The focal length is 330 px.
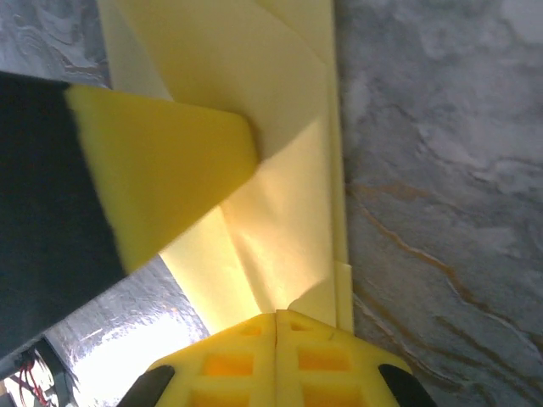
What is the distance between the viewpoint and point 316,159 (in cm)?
7.4

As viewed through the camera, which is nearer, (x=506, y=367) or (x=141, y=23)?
(x=506, y=367)

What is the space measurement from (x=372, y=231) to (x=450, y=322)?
23mm

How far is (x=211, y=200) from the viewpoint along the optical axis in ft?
0.238

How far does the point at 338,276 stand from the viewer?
0.261 feet

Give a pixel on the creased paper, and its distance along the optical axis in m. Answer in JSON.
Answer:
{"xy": [279, 211], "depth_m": 0.084}

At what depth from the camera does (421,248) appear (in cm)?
6.6

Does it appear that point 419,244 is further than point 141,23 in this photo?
No

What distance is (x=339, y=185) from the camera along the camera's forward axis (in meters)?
0.074

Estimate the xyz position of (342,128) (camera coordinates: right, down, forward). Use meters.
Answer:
(0.015, -0.016, 0.070)

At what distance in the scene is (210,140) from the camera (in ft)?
0.236

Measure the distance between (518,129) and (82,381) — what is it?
1.126 feet

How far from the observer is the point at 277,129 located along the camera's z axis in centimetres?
7.8

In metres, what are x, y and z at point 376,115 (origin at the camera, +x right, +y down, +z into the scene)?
(0.020, -0.017, 0.065)

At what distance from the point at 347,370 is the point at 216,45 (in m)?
0.082

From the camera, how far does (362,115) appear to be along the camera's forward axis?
0.067 metres

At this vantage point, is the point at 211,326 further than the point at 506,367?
Yes
